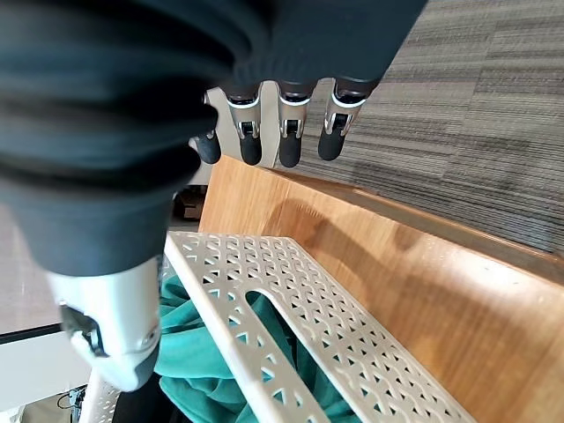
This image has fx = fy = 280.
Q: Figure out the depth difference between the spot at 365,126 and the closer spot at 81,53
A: 649 millimeters
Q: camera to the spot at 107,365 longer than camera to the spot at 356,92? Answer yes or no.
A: No
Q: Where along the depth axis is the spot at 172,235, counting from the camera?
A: 165 millimeters
